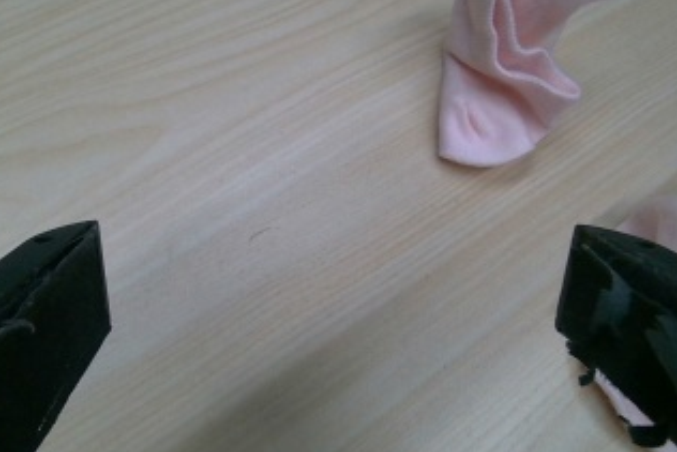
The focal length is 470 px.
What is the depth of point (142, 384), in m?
0.142
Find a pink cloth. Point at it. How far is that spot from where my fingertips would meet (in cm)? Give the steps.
Where the fingertips would meet: at (329, 245), depth: about 11.4 cm
Pink cloth: at (508, 91), depth: about 19.3 cm
Ahead = object depth - fingertip depth = 19.3 - 11.4 = 7.9 cm
Right of the fingertips: about 8.2 cm
Down from the fingertips: about -5.9 cm
Distance = sqrt(ahead^2 + right^2 + down^2) = sqrt(7.9^2 + 8.2^2 + (-5.9)^2) = 12.8 cm
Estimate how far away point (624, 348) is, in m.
0.071
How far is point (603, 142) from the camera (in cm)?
20.3
